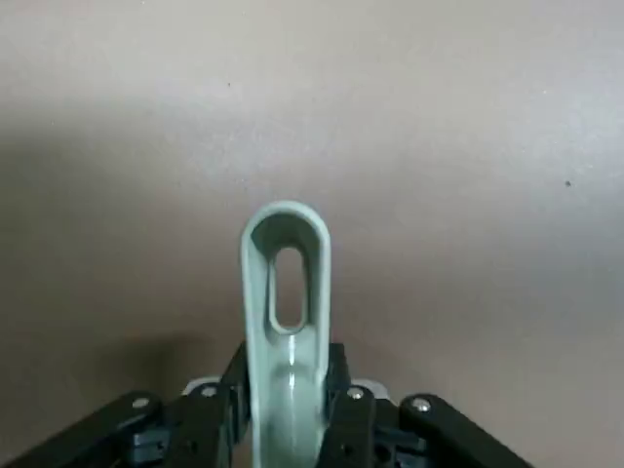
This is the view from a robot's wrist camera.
Q1. What's the distance from my viewpoint to the spot at pixel (365, 358)?
A1. 22.2 centimeters.

Q2. What's the distance from my viewpoint to the spot at pixel (438, 452)?
A2. 9.0 centimeters.

Q3. What's the distance from my viewpoint to the spot at pixel (495, 225)?
A3. 23.3 centimeters.

